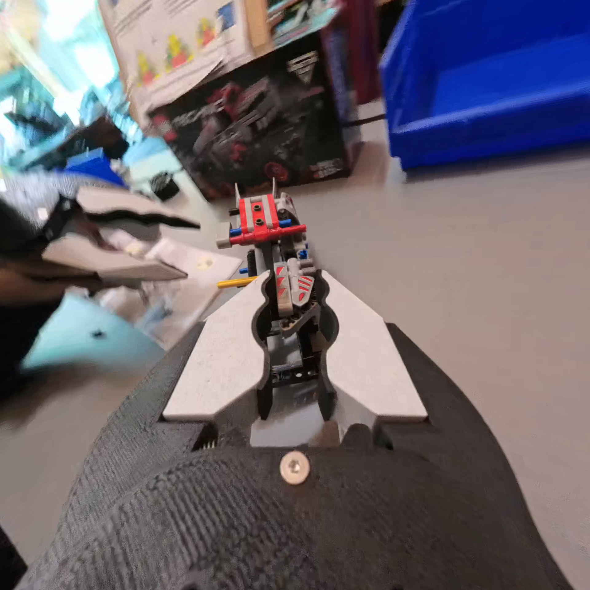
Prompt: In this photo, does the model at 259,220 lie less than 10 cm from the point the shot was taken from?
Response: No.

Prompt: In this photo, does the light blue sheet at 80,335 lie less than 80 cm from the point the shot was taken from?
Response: Yes.

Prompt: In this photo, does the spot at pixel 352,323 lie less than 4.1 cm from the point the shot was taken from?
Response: No.

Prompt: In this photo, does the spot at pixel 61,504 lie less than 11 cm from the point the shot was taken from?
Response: No.

